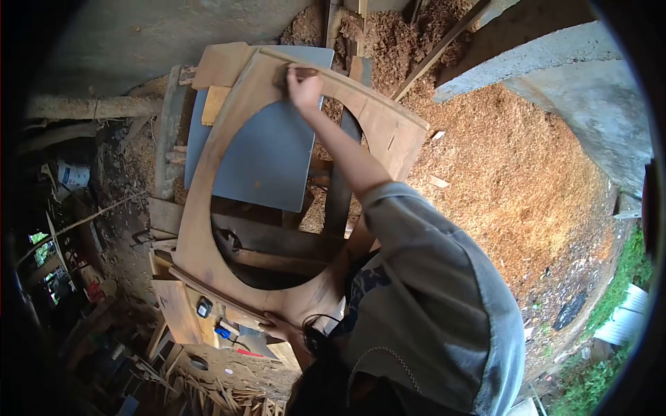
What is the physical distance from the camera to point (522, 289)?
4.610 feet

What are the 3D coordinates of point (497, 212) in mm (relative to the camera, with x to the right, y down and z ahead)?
(1134, 7, 1180)

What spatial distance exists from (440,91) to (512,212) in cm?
113.3

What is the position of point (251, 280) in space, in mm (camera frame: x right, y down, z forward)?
(-237, 193, 540)

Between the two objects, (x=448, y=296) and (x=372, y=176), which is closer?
(x=448, y=296)

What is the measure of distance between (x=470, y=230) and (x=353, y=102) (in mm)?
1231

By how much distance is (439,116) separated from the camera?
0.894 meters

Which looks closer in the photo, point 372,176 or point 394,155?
point 372,176

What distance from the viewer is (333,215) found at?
59.1cm

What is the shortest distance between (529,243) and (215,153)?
2.212 m

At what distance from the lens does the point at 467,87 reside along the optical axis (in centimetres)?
54.8

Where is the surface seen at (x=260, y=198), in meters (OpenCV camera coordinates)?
(-0.205, -0.034, 0.548)

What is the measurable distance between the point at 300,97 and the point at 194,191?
1.204ft

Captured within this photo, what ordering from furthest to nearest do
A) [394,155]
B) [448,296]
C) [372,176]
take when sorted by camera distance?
[394,155]
[372,176]
[448,296]

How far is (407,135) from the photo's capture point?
1.671 feet

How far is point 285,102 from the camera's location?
0.471m

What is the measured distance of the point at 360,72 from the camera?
474 mm

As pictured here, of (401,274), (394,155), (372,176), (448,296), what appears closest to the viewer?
(448,296)

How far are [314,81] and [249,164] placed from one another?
0.268 metres

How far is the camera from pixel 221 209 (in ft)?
2.154

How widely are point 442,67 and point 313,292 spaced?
0.876 m

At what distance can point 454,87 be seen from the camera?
59.6cm
